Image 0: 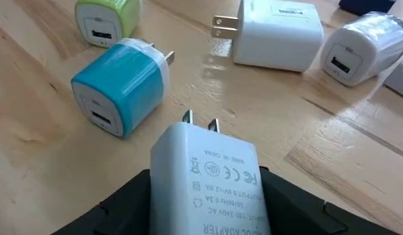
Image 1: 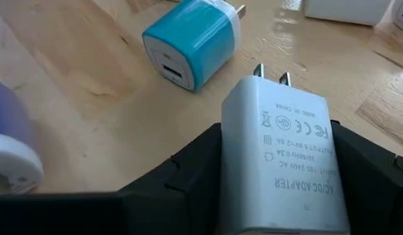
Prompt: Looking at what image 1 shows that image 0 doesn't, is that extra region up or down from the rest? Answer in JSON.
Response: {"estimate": "down"}

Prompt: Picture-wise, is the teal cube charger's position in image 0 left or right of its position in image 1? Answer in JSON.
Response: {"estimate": "left"}

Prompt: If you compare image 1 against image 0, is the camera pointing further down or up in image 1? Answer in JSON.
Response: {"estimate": "down"}

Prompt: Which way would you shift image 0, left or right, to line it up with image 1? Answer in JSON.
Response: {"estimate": "right"}

